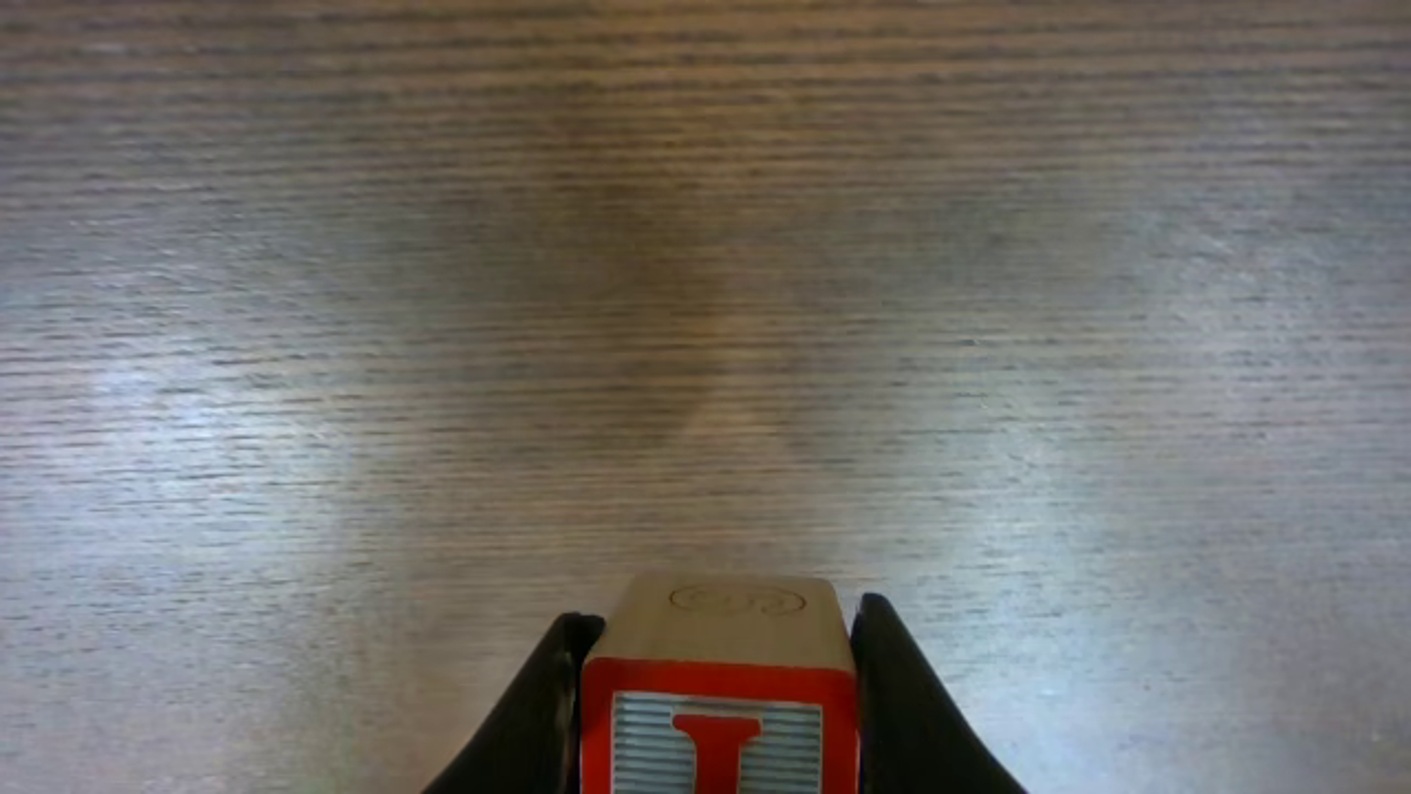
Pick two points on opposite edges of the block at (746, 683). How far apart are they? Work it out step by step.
Actual size ≈ 3.0 cm
Edge pixels: (583, 683), (856, 683)
Size in pixels = 856 - 583 = 273 px
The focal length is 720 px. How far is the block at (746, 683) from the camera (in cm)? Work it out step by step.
Distance from the camera = focal length * actual size / size in pixels = 720 * 3.0 / 273 = 7.9 cm
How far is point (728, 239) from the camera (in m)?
0.101
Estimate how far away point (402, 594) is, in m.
0.142
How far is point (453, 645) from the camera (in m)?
0.150
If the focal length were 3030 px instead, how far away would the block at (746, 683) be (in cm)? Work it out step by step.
Distance from the camera = focal length * actual size / size in pixels = 3030 * 3.0 / 273 = 33.3 cm
